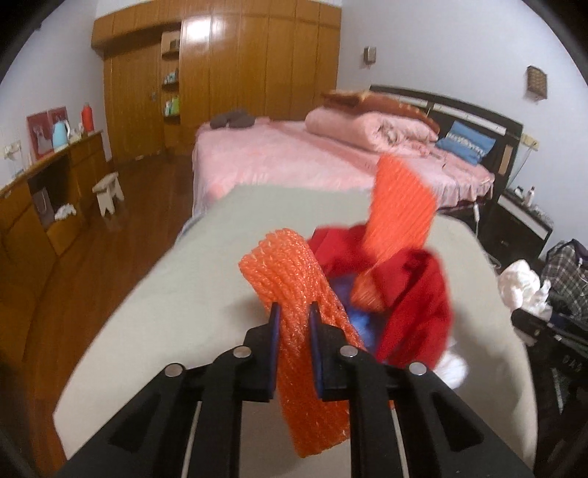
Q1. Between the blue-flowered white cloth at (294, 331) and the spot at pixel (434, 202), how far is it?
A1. The camera can't see the blue-flowered white cloth from here.

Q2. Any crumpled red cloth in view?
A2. Yes.

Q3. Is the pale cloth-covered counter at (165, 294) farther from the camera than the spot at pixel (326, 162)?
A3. No.

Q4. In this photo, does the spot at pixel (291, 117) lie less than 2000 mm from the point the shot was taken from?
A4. No.

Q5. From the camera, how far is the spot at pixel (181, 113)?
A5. 2279 mm.

